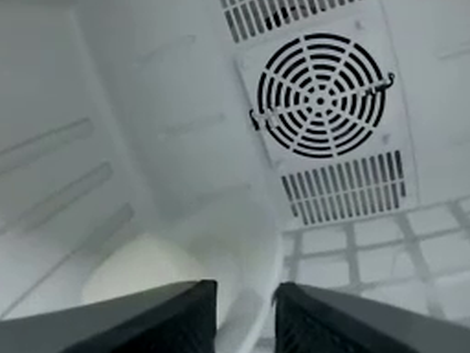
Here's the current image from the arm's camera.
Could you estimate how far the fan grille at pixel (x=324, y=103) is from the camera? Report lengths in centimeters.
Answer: About 17.3 centimeters
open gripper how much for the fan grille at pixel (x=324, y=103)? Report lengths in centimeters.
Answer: About 8.5 centimeters
